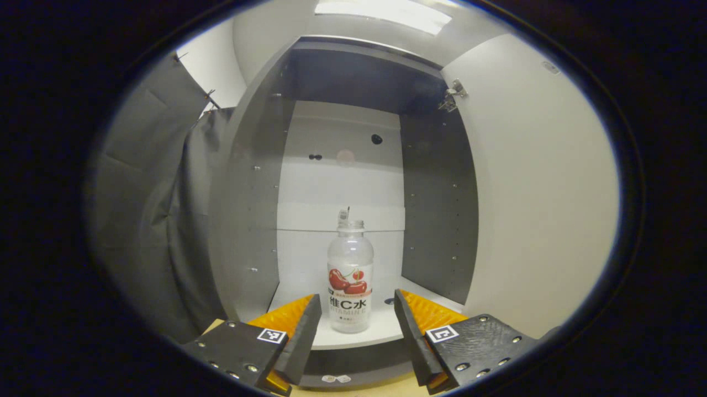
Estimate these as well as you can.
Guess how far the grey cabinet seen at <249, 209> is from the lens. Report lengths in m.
0.212 metres.
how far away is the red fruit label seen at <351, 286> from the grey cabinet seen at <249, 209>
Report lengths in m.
0.179 metres.
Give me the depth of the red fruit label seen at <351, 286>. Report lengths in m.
0.204 metres.
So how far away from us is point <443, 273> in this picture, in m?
0.313 metres.
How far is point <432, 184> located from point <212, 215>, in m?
0.412 metres.
